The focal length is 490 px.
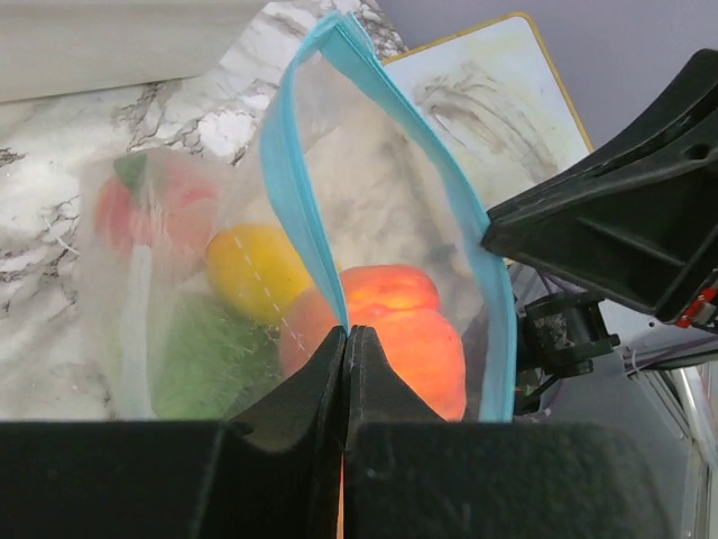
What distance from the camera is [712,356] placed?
72.1cm

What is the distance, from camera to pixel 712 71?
0.18m

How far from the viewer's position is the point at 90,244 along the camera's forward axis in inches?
14.05

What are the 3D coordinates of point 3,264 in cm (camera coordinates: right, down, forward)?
(-23.4, -0.3, 32.5)

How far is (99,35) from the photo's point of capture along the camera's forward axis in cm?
32.3

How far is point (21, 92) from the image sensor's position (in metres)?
0.35

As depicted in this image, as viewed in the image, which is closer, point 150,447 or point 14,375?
point 150,447

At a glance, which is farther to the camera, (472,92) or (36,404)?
(472,92)

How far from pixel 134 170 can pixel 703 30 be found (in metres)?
0.65

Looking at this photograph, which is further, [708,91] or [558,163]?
[558,163]

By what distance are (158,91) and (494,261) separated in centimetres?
38.1

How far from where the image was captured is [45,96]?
0.38m

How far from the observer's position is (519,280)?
593 mm

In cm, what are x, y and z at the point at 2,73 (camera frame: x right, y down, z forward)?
(-23.1, -12.7, 32.1)

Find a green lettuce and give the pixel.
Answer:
(202, 354)

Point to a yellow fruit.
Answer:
(252, 270)

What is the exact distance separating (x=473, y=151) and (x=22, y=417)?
512 mm

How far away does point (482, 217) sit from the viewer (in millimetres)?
188

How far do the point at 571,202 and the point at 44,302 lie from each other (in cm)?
33.3
